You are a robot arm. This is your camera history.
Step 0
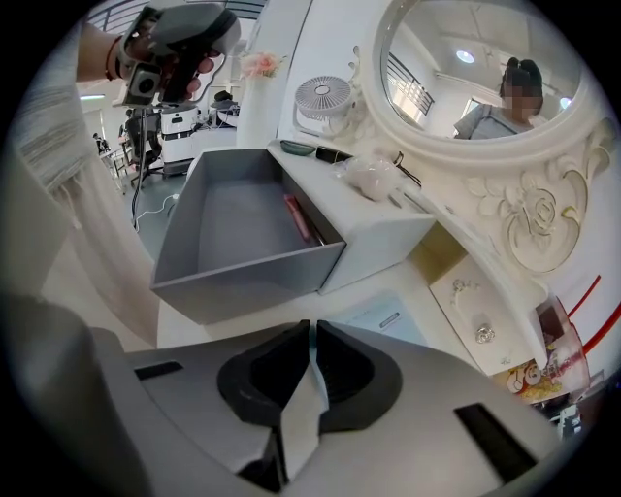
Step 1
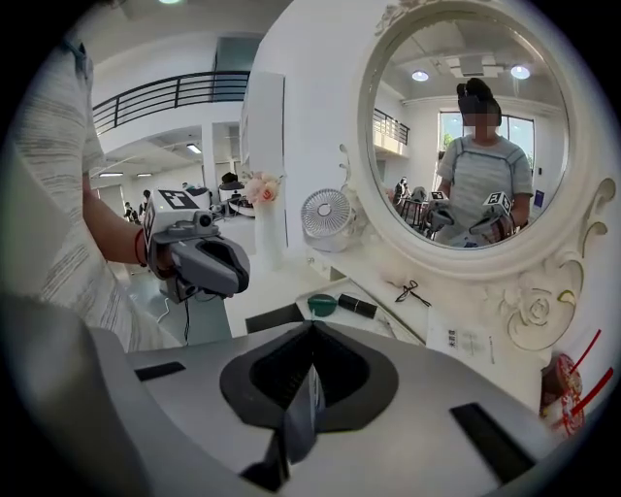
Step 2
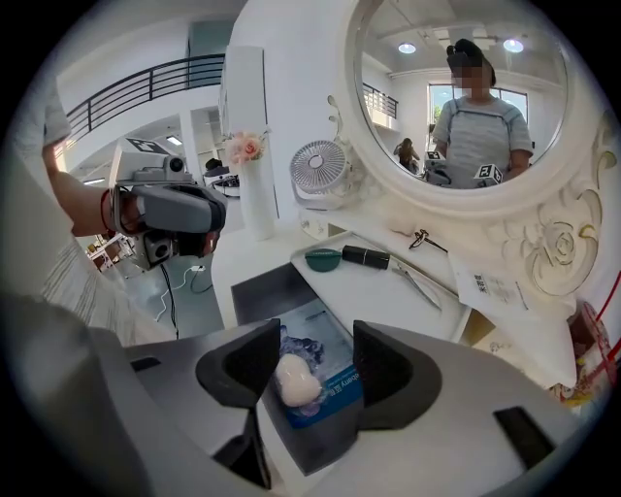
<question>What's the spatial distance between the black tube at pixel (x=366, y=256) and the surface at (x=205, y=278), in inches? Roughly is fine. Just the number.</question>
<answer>69</answer>
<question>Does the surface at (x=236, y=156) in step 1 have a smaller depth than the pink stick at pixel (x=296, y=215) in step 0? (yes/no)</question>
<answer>no</answer>
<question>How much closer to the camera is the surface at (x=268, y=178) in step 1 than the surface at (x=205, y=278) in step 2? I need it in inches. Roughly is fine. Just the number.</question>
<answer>39</answer>
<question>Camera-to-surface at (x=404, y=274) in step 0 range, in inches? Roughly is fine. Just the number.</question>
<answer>7</answer>
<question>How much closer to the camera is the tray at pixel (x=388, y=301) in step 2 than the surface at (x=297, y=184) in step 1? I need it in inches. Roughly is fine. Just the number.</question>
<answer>28</answer>
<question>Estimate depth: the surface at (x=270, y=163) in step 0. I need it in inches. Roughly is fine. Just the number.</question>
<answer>9</answer>
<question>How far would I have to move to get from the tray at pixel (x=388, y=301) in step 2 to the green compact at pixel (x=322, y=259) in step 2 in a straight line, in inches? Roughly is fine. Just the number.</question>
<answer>4</answer>
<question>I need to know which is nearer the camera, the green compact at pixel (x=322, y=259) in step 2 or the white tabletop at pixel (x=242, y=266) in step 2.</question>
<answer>green compact</answer>
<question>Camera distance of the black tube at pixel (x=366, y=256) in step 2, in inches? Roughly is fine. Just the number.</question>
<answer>8</answer>
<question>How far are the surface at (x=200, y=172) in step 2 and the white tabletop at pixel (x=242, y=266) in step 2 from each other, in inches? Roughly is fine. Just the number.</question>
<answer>124</answer>
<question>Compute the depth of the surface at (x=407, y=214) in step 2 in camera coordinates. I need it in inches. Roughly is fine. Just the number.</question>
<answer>11</answer>
